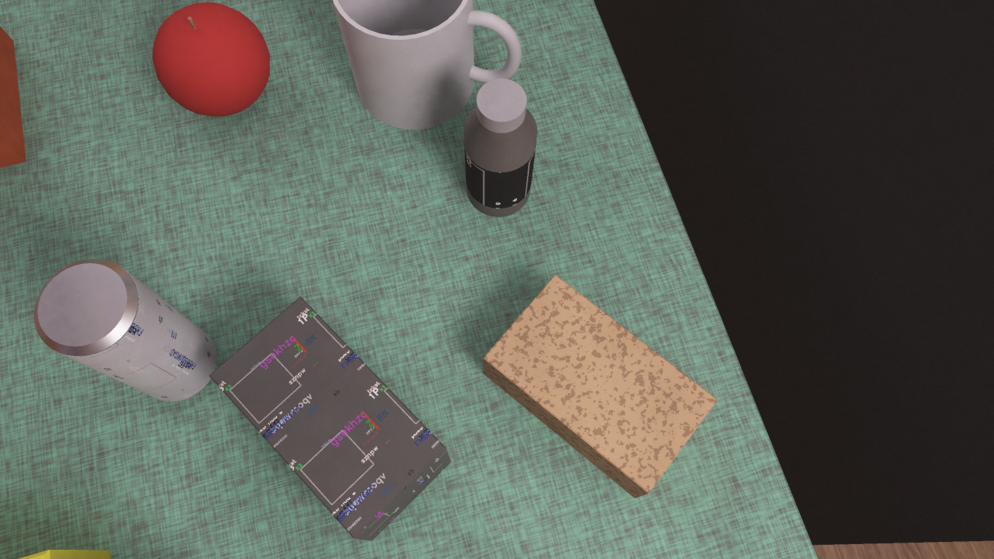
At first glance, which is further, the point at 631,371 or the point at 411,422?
the point at 631,371

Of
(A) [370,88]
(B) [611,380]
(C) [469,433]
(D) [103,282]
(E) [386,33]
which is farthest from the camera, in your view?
(E) [386,33]

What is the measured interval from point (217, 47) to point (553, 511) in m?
0.38

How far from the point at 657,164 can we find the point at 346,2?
0.25m

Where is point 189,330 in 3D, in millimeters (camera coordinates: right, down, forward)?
(-189, 32, 474)

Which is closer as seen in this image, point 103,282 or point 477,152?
point 103,282

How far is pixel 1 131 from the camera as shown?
0.54m

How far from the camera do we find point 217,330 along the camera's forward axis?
1.743ft

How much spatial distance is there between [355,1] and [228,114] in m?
0.12

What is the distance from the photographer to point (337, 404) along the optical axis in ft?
1.45

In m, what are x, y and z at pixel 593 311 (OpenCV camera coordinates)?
(0.062, 0.021, 0.492)

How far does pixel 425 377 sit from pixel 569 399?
106 millimetres

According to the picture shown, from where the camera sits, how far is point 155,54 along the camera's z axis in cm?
53.6

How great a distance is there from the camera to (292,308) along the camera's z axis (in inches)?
18.11

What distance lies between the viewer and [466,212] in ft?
1.85

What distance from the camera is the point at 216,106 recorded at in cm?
54.7

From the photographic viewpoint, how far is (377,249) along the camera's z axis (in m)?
0.55
